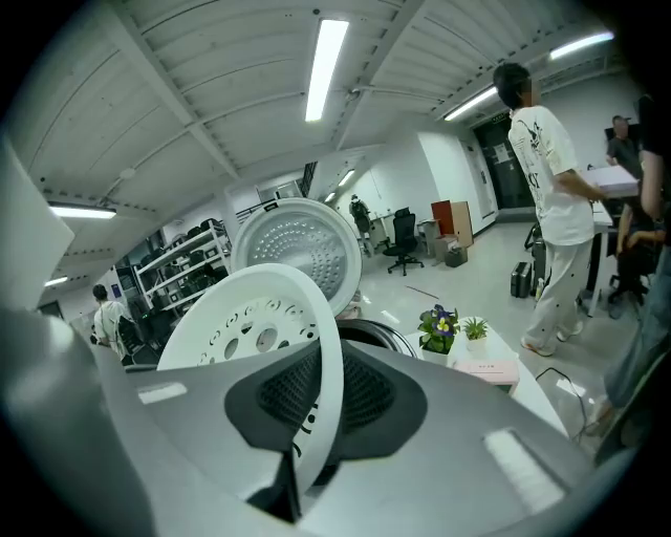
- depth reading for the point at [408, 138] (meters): 2.42
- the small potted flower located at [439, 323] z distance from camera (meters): 0.28
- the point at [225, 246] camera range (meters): 2.52
